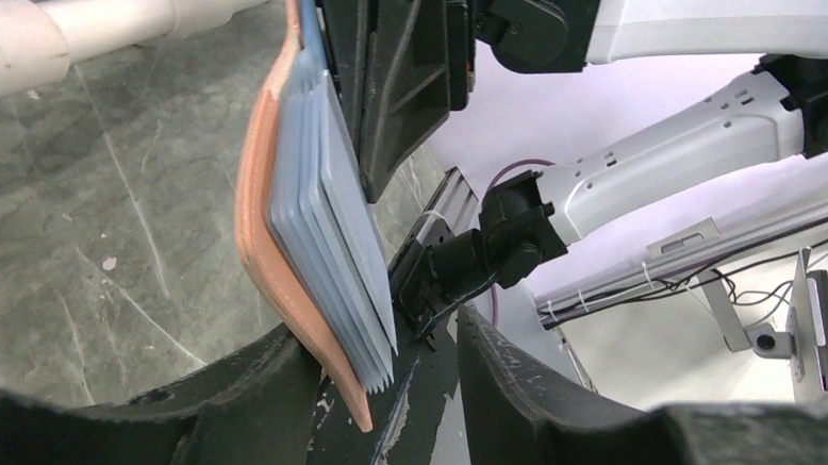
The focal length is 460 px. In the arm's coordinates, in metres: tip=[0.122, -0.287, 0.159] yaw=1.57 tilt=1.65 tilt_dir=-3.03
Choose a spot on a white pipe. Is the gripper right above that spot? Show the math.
White pipe: pixel (27, 39)
Where the gripper would land: (148, 433)
Gap right in the image ≈ -0.132 m
Gap up in the image ≈ 0.088 m
Image right, in the arm's axes = (cos(yaw), sin(yaw)) = (cos(1.57), sin(1.57)) = (0.001, 1.000)
Image up, in the arm's axes = (-sin(yaw), cos(yaw)) = (-1.000, 0.001)
Move = gap right · image right + gap up · image up = -0.132 · (0.001, 1.000) + 0.088 · (-1.000, 0.001) = (-0.088, -0.132) m
Goal = tip + move = (0.122, -0.287) + (-0.088, -0.132) = (0.034, -0.419) m
Length of the move = √((-0.088)² + (-0.132)²) = 0.159 m
Lined up (within 0.02 m)? 0.159 ≥ 0.02, so no
